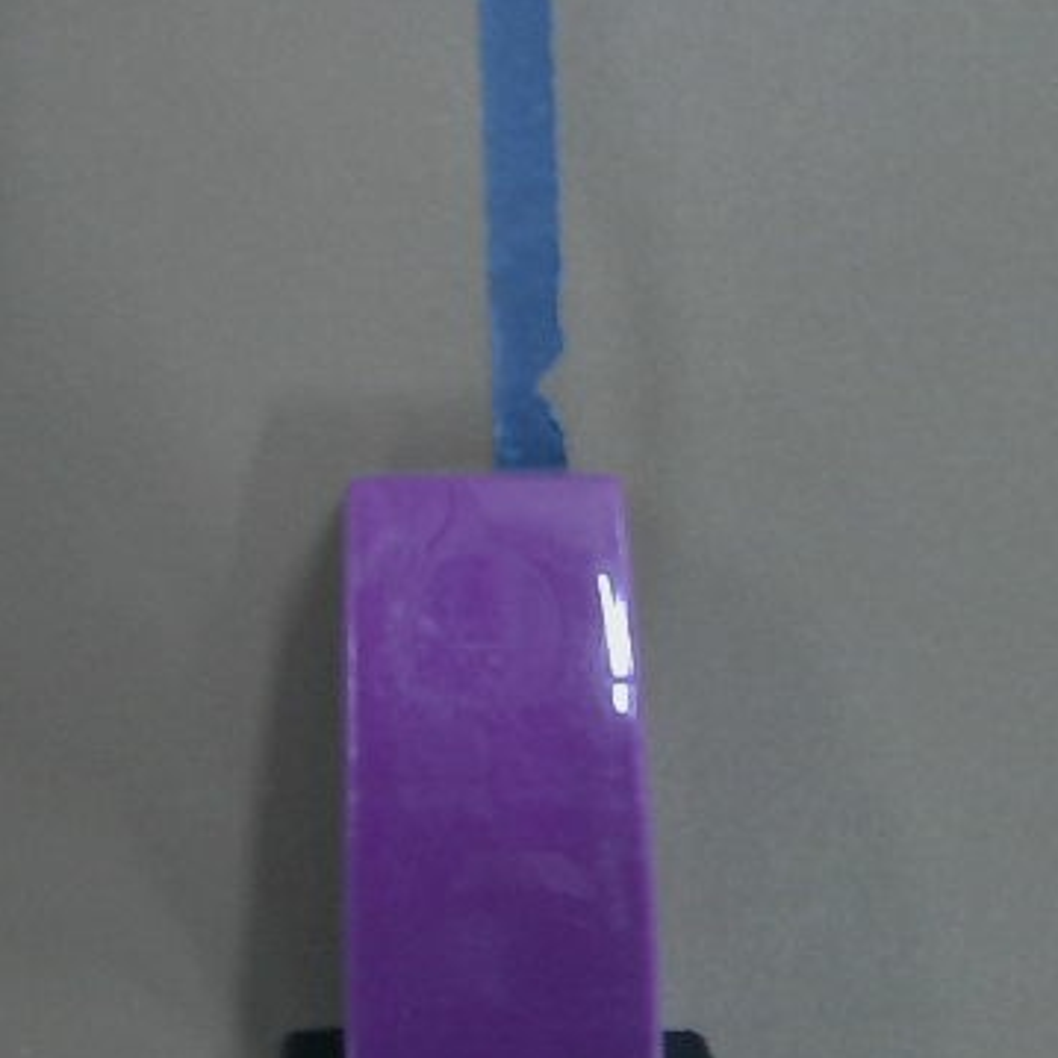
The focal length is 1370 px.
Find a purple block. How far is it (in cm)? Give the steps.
Position in the image: (499, 879)
Endpoints: (350, 774), (644, 772)
Apparent span = √((644 − 350)² + (774 − 772)²) = 294 px
Real span ≈ 3.0 cm
Distance = focal length × real span / apparent span = 1370 × 3.0 / 294 = 14.0 cm
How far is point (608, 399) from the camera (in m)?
0.179
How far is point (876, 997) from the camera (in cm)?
17.6
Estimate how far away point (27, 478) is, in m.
0.176
